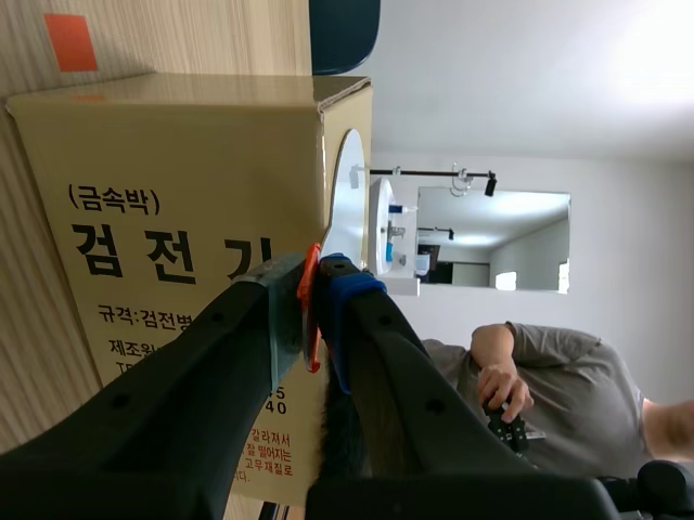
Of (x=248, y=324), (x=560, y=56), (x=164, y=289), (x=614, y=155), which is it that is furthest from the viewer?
(x=614, y=155)

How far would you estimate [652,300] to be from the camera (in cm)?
231.1

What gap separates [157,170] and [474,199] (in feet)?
8.536

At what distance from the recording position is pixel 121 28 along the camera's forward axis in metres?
0.193

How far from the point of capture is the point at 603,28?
53.96 inches

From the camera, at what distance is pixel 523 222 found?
2682mm

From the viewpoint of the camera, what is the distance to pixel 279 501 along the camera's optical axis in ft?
0.639

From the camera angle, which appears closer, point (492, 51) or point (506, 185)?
point (492, 51)

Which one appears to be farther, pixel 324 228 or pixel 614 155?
pixel 614 155

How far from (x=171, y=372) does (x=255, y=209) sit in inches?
2.84

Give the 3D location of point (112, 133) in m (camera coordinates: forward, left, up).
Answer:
(0.132, 0.076, 0.039)

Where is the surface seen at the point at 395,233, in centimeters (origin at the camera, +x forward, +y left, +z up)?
(253.6, -24.9, 14.2)

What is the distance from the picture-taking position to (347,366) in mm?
104

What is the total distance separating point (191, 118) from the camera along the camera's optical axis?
0.396 feet

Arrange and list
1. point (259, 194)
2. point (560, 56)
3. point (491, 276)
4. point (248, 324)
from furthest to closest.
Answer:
1. point (491, 276)
2. point (560, 56)
3. point (259, 194)
4. point (248, 324)

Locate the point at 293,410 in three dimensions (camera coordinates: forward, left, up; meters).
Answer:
(0.168, 0.024, -0.061)

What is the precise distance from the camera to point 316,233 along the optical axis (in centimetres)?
13.4

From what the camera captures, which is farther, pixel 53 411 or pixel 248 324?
pixel 53 411

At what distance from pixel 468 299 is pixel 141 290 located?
2465 millimetres

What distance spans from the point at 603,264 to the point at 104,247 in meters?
2.672

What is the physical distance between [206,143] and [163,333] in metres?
0.080

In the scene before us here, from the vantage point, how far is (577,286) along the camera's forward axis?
2.382 m

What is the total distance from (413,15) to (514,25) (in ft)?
1.108
